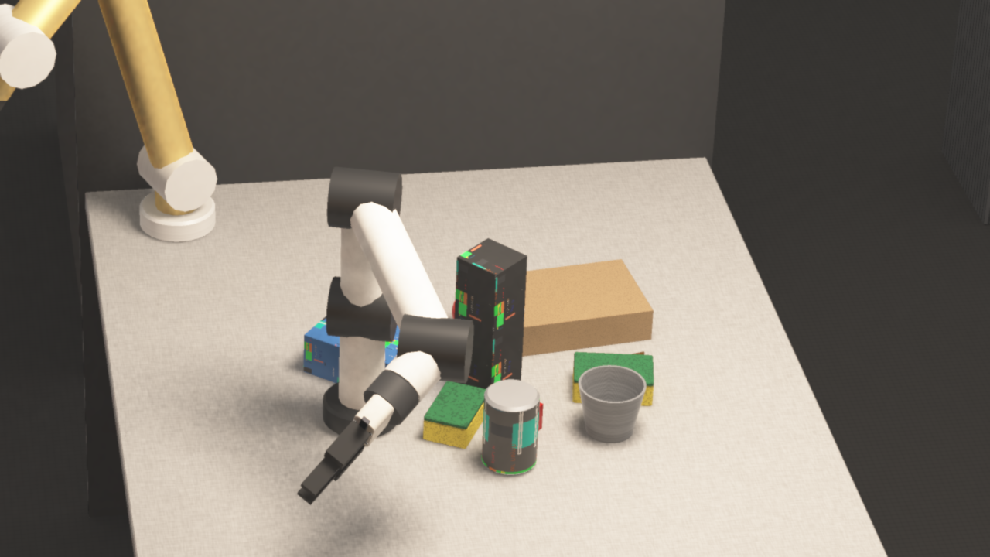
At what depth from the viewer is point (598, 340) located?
4.72 meters

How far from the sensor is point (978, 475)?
18.188ft

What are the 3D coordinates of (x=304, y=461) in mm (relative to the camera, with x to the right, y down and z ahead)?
(-255, 244, 4458)

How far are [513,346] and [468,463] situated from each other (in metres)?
0.20

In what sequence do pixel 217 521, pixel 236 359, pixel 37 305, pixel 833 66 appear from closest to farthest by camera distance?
pixel 217 521 < pixel 236 359 < pixel 37 305 < pixel 833 66

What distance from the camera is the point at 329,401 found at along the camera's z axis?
452.0 cm

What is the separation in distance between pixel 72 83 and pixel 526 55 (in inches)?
39.01

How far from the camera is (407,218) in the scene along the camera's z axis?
500.3cm

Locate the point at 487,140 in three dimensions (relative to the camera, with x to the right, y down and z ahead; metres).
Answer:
(-0.011, -0.211, 5.108)

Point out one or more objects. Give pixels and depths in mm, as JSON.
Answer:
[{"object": "sponge", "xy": [455, 415], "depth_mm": 4497}, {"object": "box", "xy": [584, 308], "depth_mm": 4714}]

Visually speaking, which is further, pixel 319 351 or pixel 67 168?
pixel 67 168

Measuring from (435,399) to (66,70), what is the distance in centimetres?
156.9

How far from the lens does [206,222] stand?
4.92 meters

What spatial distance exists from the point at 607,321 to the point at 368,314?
43.6 centimetres

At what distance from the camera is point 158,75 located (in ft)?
15.67

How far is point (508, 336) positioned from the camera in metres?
4.56

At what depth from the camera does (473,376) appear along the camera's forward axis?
15.051ft

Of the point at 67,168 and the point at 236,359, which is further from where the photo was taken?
the point at 67,168
